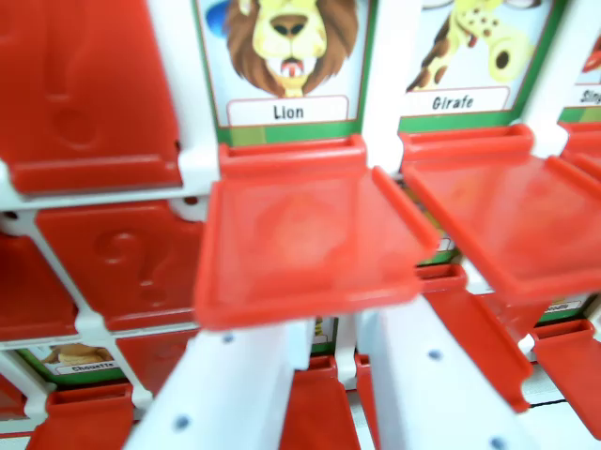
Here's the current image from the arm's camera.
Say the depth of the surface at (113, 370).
Approx. 105 millimeters

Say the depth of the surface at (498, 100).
Approx. 62 millimeters

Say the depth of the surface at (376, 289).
Approx. 33 millimeters

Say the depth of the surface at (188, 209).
Approx. 62 millimeters

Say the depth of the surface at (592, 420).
Approx. 95 millimeters

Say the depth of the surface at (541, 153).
Approx. 61 millimeters

